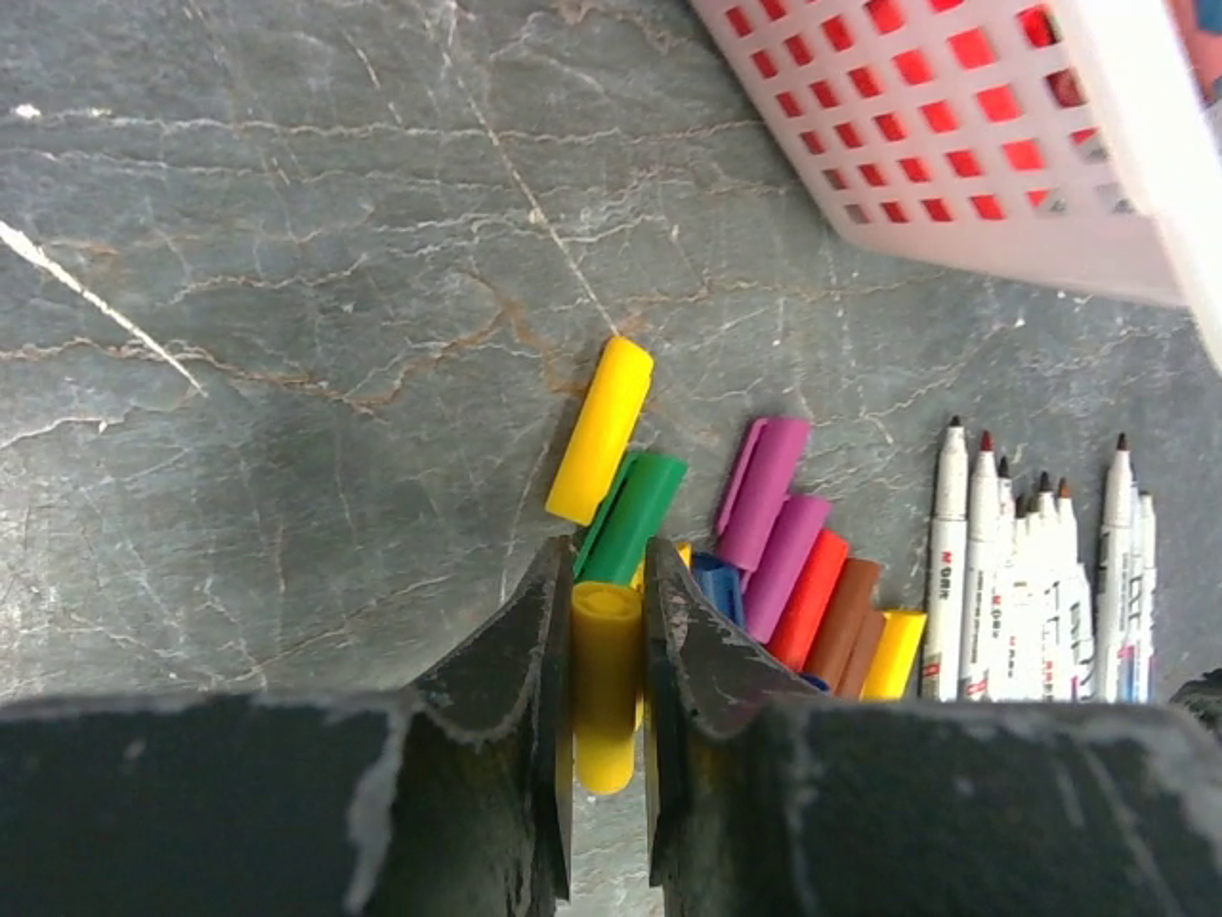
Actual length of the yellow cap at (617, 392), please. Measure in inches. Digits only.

1.6

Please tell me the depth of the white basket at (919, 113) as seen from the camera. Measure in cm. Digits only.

13.7

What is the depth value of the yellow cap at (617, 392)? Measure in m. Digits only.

0.166

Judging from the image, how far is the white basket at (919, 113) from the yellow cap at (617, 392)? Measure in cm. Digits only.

8.0

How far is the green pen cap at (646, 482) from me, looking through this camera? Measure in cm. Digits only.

17.1

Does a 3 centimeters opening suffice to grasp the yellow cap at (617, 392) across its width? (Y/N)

Y

